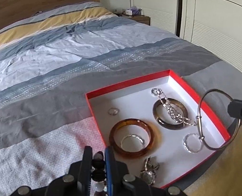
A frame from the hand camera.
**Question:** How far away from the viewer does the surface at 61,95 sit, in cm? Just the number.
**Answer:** 33.5

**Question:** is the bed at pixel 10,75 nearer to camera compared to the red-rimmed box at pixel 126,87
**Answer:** no

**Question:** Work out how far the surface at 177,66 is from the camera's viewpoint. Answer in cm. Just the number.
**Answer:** 42.9

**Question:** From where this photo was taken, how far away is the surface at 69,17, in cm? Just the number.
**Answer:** 106.7

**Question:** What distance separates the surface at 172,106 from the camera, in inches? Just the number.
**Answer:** 11.7

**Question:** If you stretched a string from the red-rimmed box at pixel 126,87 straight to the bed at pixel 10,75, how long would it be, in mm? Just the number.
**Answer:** 455

